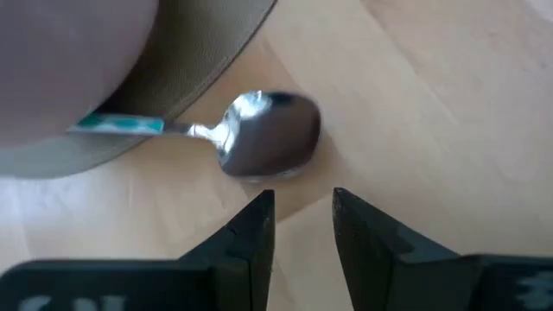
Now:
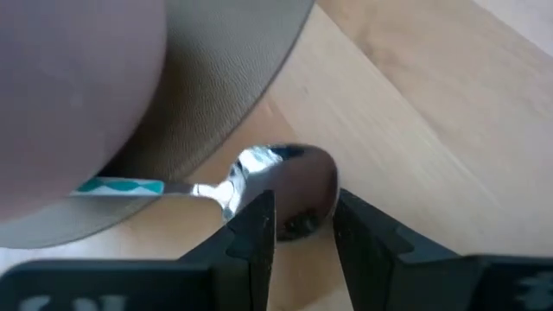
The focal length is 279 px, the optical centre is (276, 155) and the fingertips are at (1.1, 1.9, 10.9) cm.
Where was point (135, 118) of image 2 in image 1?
[130, 60]
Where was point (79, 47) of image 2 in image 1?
out of view
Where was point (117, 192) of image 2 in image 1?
[119, 130]
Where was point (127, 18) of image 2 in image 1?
out of view
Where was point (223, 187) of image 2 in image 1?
[218, 129]
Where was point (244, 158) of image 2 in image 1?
[238, 101]
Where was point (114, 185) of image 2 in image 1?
[115, 122]
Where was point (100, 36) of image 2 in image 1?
out of view
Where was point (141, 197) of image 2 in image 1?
[142, 135]
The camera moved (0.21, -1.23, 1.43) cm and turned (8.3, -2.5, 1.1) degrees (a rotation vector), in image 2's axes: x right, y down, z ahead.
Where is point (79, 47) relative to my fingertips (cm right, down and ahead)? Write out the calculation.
In image 1: out of view, so can't triangulate
Depth by eye ≈ 8.9 cm
Right of the camera = (x - centre x) × depth / focal length = (79 - 276) × 8.9 / 279 = -6.3 cm
Down from the camera = (y - centre y) × depth / focal length = (47 - 155) × 8.9 / 279 = -3.4 cm
Offset = (right, down, depth) - fingertips = (-6.3, -3.4, 8.9) - (1.1, 1.9, 10.9) = (-7.4, -5.3, -2.0) cm
If I closed now, would that point be between the fingertips? no
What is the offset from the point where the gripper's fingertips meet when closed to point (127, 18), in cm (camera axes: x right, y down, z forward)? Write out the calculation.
In image 1: out of view, so can't triangulate
Depth by eye ≈ 10.3 cm
Right of the camera = (x - centre x) × depth / focal length = (127 - 276) × 10.3 / 279 = -5.5 cm
Down from the camera = (y - centre y) × depth / focal length = (18 - 155) × 10.3 / 279 = -5.1 cm
Offset = (right, down, depth) - fingertips = (-5.5, -5.1, 10.3) - (1.1, 1.9, 10.9) = (-6.6, -7.0, -0.6) cm
If I closed now, would that point be between the fingertips? no
